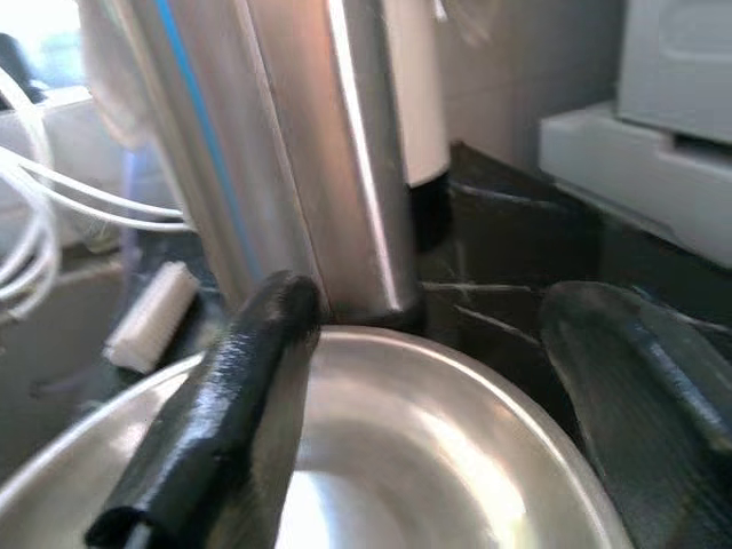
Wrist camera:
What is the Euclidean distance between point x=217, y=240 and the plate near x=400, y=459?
13.7 cm
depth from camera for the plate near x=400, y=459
17.0 cm
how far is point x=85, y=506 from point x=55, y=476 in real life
1.5 cm
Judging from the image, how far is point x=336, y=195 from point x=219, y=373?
16.2 cm
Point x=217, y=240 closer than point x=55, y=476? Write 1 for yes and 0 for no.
0
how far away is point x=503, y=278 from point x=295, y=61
17.0 cm
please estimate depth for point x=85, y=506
16.7 cm
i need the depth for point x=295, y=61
18.6 cm
